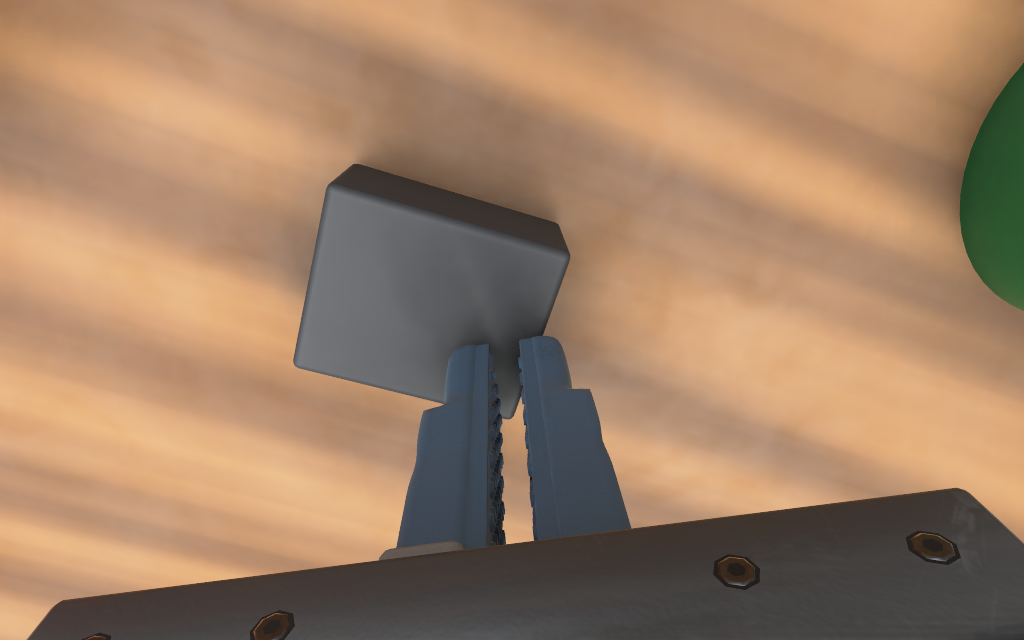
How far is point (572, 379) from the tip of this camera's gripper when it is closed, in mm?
41

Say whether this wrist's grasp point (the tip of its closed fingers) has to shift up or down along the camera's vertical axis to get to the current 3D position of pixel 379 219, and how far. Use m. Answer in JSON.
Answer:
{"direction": "up", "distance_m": 0.038}

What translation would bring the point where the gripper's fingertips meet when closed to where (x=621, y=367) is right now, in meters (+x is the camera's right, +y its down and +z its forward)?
(0.035, 0.001, 0.034)

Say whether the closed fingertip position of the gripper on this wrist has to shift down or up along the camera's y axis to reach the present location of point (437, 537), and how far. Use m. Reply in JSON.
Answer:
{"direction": "down", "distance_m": 0.019}

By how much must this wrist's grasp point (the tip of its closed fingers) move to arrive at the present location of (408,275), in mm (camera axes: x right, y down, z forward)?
(-24, -25, -12)

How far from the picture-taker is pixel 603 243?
18.1cm

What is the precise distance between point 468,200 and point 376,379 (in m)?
0.053

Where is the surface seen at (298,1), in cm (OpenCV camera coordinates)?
(-5.3, -7.8, 15.4)

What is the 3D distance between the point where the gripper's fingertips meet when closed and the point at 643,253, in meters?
0.055

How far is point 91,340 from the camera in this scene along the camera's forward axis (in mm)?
188

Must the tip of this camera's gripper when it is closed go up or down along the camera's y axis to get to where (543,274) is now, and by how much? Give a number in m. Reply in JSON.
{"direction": "up", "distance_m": 0.025}

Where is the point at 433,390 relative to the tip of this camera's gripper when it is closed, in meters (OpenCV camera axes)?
(-0.020, 0.004, 0.001)

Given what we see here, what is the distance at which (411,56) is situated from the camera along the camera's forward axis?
0.160m

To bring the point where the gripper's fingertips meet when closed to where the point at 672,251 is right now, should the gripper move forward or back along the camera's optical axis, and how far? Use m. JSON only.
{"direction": "forward", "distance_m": 0.019}

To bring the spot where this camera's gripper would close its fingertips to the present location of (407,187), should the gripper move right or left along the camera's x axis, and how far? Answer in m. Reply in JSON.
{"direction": "left", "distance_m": 0.026}

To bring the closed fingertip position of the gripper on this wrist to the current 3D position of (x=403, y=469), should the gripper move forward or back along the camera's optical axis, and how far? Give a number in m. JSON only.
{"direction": "forward", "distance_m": 0.047}

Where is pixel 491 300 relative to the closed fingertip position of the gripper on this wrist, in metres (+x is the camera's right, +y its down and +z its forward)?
(-0.004, -0.019, -0.008)

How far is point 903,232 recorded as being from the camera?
18.3 centimetres

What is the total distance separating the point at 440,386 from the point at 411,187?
0.172ft

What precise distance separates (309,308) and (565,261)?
0.064 meters
